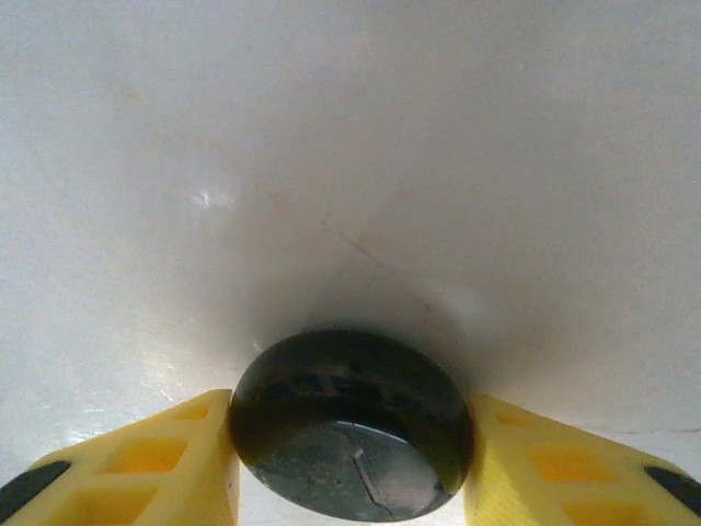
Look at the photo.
How far does the black case at <351, 433> lie from the point of view of this shot? No need to be exact. -> 7 cm
Give me the direct distance from the black case at <351, 433> to the surface at <618, 293>. No need to be exact. -> 5 cm
distance the surface at <144, 389> and the surface at <565, 139>
No need to be exact. -> 11 cm
Hey, which is nearer the camera, the surface at <46, 21> or the surface at <144, 389>? -> The surface at <46, 21>
How far does the camera sit from the surface at <408, 169>? No need to be exact. -> 7 cm
I want to know how far the surface at <533, 475> is from the camera. No need to be exact. -> 6 cm
Report the depth value at the surface at <565, 139>. No need to be exact. -> 6 cm
Could you estimate how far the surface at <618, 293> is from the camera? No need to be exact. -> 7 cm
